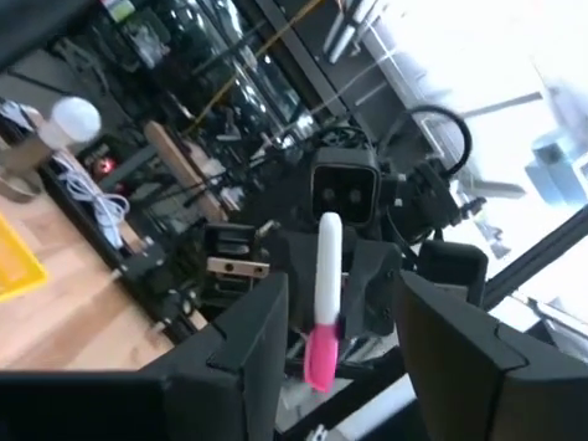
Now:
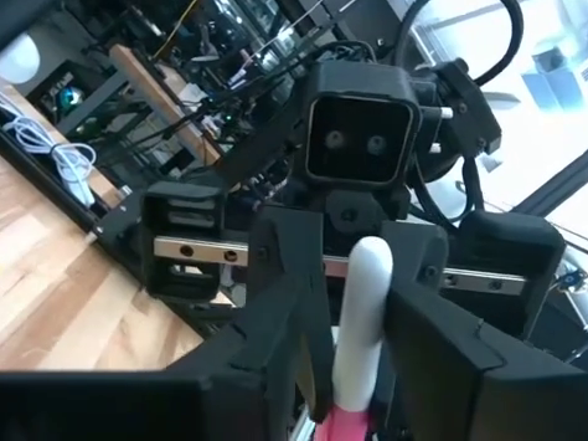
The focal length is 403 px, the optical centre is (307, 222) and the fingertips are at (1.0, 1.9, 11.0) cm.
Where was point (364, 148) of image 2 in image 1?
[348, 199]
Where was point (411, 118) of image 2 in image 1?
[375, 178]
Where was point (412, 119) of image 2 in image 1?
[376, 179]
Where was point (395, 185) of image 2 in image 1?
[371, 225]
